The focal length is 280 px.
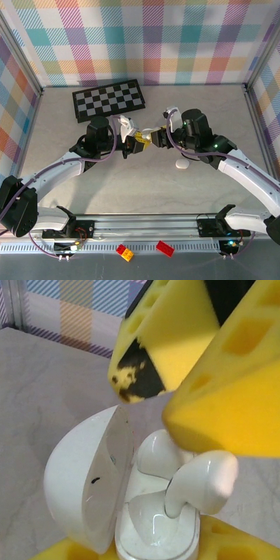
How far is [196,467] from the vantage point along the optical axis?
6.4 centimetres

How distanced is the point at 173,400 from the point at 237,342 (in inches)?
0.82

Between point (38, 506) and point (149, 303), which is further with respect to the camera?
point (38, 506)

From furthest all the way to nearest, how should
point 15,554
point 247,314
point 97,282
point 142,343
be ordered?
point 97,282
point 15,554
point 142,343
point 247,314

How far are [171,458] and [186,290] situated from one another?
0.07 m

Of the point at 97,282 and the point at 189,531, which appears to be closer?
the point at 189,531

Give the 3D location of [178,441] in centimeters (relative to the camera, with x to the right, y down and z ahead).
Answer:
(1.0, 0.6, 7.3)

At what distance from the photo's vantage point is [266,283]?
0.07 metres

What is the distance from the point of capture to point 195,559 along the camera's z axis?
0.214 ft

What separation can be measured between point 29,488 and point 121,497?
12.80 inches

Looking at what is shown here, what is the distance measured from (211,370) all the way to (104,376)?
1.840 feet

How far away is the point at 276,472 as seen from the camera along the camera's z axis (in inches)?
17.94

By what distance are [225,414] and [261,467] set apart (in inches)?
17.60

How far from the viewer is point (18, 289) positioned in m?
0.72

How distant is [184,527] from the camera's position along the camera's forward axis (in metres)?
0.07

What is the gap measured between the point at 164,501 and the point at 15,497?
333 millimetres

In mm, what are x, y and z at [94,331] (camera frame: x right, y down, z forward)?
(-116, -229, 739)

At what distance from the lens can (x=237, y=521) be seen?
14.48 inches

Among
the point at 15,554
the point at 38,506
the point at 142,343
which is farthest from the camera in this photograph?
the point at 38,506

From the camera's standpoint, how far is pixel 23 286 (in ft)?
2.39

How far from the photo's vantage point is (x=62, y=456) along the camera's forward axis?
7.2 centimetres

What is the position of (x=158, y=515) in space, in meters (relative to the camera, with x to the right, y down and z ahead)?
(0.005, 0.024, 0.070)

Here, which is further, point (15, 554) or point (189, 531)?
point (15, 554)
